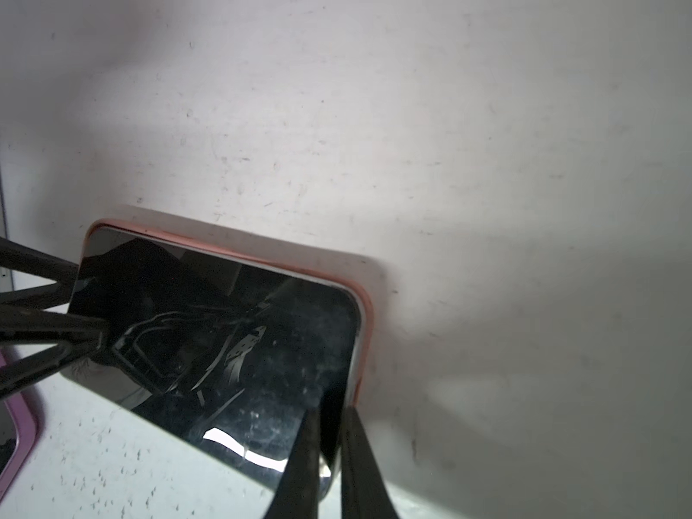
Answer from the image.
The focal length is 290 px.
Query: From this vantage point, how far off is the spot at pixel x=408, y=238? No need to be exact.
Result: 11 cm
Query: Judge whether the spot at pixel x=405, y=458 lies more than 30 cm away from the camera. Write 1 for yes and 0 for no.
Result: 0
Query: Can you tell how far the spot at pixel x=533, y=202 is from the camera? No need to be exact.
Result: 10 cm
